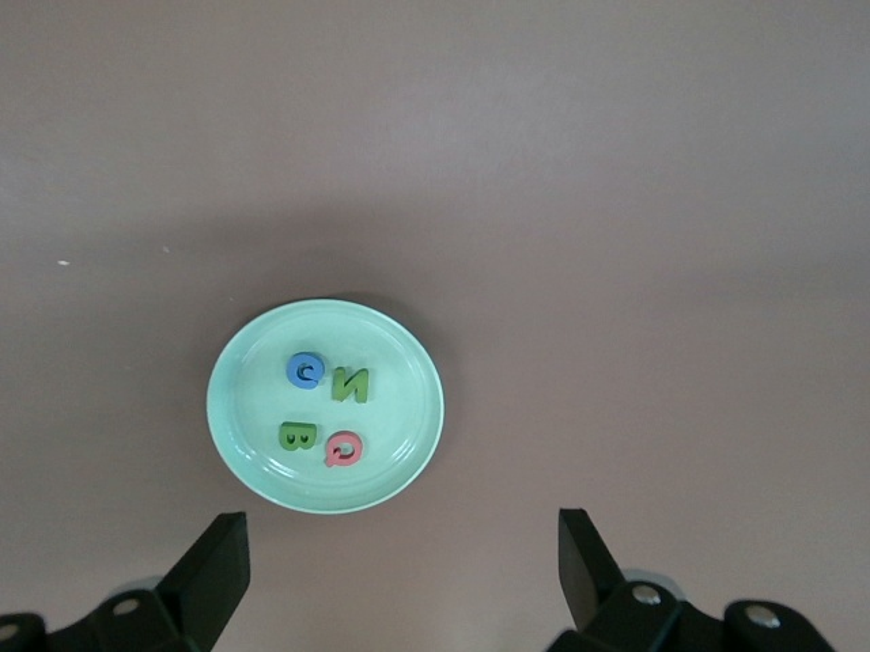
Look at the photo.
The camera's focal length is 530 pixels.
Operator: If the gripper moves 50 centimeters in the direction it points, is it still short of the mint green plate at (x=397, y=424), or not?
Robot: No
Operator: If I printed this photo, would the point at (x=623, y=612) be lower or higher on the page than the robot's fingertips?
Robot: Lower
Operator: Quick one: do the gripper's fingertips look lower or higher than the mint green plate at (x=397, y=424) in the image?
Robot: Lower
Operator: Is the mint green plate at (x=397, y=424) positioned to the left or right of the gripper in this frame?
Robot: Left
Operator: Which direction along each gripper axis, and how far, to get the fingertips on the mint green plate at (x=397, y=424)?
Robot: Left: 2.3 centimeters; down: 6.3 centimeters; forward: 30.8 centimeters
